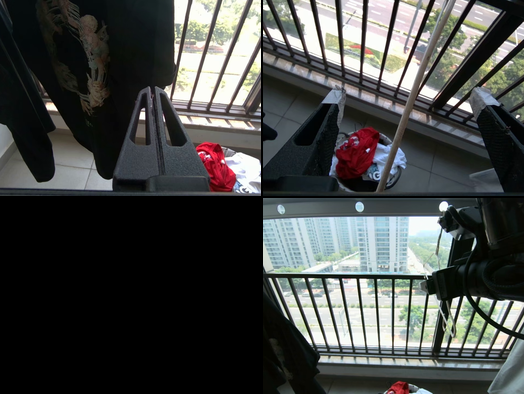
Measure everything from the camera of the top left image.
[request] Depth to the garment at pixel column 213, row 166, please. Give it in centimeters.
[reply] About 73.6 centimeters.
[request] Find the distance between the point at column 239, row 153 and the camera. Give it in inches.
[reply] About 33.9 inches.
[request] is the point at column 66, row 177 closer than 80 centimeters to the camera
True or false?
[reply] False.
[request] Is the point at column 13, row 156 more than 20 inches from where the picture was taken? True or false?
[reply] True.
